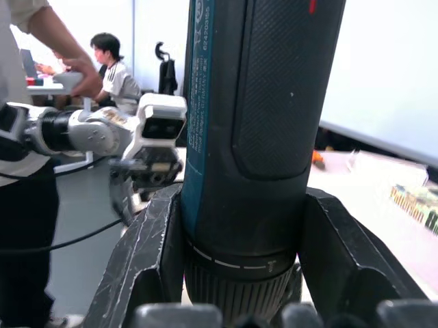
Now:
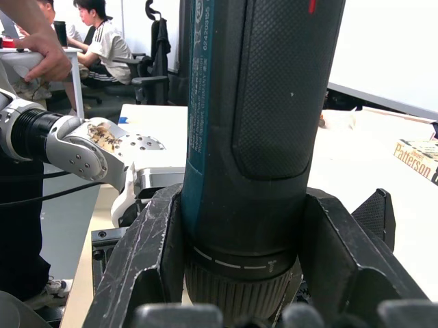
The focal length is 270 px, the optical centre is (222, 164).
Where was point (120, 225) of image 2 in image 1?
hidden
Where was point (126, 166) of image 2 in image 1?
hidden
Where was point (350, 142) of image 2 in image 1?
[349, 185]
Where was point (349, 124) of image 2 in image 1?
[347, 167]
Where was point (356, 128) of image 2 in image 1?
[354, 172]
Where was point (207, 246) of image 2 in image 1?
on the gripper
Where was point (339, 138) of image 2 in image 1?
[338, 181]
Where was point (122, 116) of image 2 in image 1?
hidden
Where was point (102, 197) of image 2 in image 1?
hidden
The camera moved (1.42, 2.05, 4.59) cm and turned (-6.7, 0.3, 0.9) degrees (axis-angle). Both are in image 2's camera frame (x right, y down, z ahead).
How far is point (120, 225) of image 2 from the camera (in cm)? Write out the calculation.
Match in image 1: hidden, so can't triangulate
Depth by eye ≈ 21.4 cm
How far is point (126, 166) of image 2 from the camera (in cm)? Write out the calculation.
Match in image 1: hidden, so can't triangulate
Depth by eye ≈ 24.7 cm
